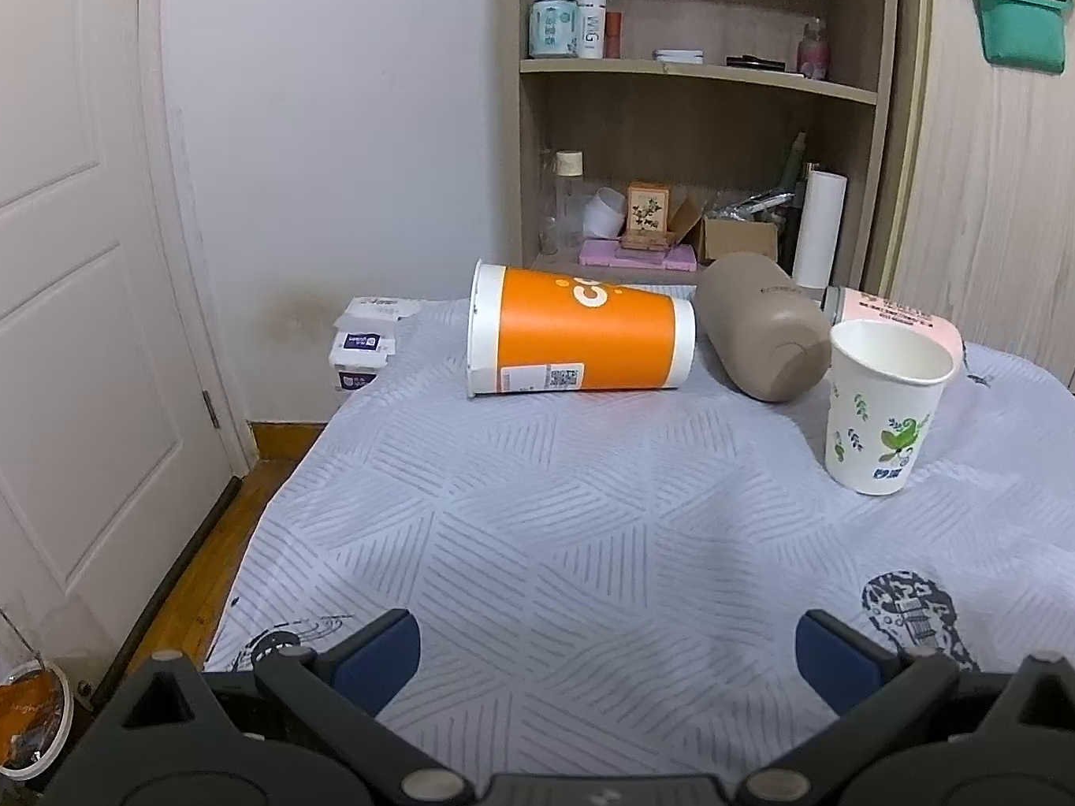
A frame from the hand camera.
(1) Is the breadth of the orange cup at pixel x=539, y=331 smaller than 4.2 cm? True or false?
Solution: False
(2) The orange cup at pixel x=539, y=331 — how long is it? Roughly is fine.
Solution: 14 cm
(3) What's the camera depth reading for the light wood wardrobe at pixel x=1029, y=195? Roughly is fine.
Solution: 57 cm
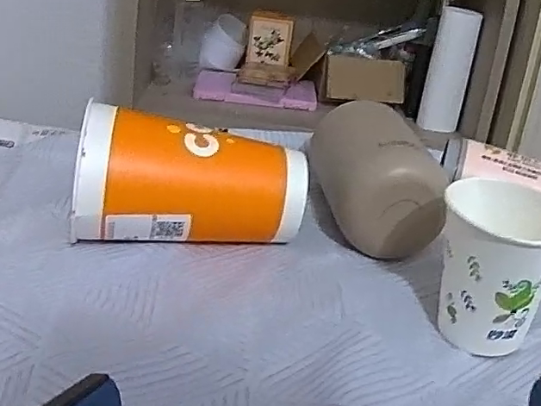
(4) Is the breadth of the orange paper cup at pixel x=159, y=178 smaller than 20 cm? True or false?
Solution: True
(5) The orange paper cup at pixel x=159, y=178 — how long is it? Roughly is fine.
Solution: 14 cm
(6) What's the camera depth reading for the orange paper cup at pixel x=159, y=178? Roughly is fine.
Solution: 36 cm
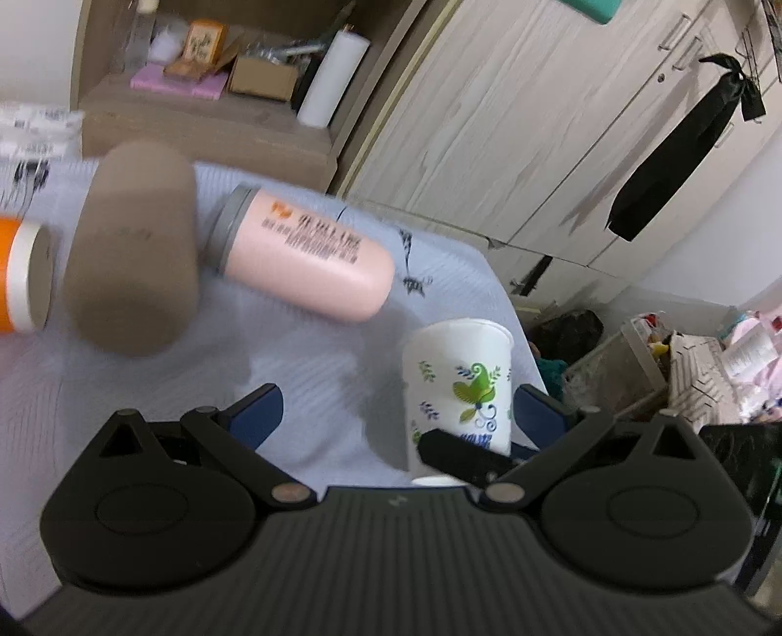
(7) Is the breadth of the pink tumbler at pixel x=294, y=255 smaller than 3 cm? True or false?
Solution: False
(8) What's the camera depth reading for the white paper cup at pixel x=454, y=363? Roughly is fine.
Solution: 18 cm
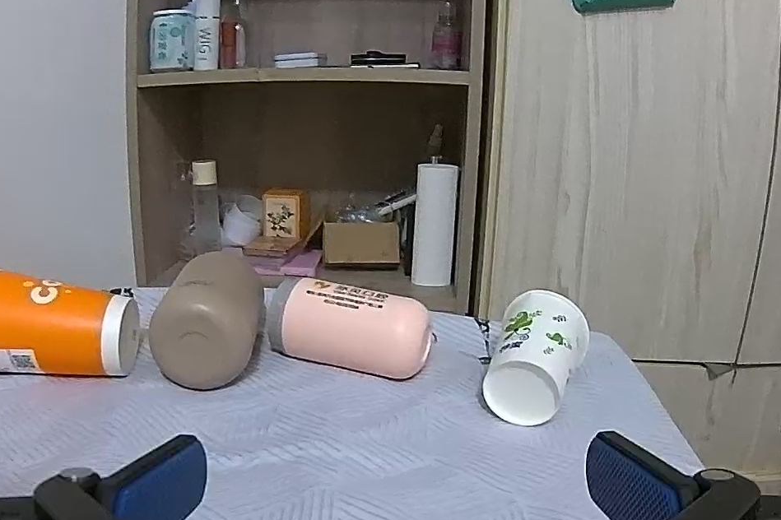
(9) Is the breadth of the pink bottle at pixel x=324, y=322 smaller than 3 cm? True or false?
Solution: False
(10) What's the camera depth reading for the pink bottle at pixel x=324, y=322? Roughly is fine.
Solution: 45 cm
